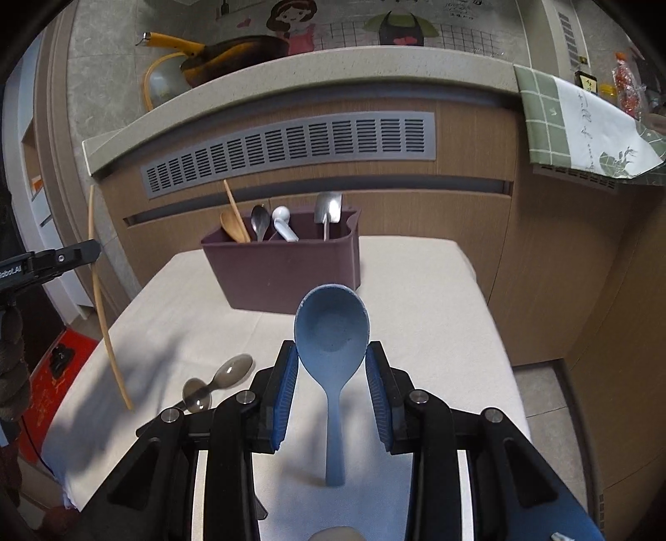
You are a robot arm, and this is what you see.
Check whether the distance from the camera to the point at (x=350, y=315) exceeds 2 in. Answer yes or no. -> Yes.
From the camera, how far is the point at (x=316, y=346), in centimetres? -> Roughly 12.5 cm.
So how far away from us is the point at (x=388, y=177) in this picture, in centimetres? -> Roughly 39.5 cm.
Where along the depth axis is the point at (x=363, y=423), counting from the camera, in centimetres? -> Roughly 19.4 cm.
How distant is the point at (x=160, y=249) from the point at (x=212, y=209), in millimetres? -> Roughly 217 mm.
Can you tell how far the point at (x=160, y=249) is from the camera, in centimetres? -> Roughly 54.2 cm.
